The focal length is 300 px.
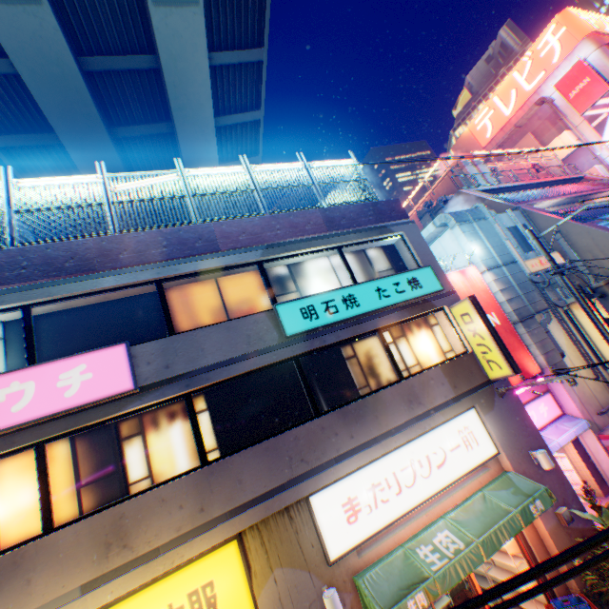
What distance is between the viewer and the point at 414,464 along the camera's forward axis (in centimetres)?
768

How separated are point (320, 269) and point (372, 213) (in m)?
2.97

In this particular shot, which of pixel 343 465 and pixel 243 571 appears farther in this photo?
pixel 343 465

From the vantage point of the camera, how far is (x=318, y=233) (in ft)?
32.1

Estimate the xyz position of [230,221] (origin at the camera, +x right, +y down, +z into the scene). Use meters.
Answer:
(-2.19, -2.48, 9.06)

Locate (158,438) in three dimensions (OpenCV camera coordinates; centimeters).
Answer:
(-329, 301, 686)

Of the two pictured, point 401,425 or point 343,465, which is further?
point 401,425

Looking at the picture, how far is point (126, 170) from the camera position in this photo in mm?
17969

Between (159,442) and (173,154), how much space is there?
61.5 feet

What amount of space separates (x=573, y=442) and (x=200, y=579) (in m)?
14.2

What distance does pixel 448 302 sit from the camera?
33.3ft

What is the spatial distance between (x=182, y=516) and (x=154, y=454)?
147 cm

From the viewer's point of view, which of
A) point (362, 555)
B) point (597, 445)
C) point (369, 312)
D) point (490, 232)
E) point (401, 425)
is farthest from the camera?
point (490, 232)

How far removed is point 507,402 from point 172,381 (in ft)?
30.9

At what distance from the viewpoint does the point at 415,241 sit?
10930 mm

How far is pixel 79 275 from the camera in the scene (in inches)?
288

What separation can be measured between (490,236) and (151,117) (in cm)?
1909

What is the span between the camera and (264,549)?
6.27 meters

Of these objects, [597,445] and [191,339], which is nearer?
[191,339]

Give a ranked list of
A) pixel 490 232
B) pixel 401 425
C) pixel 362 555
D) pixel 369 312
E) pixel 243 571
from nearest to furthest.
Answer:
pixel 243 571
pixel 362 555
pixel 401 425
pixel 369 312
pixel 490 232

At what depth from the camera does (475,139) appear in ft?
134

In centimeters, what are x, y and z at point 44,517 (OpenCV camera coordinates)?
(-467, 382, 546)

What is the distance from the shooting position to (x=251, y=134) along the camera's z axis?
2081 centimetres
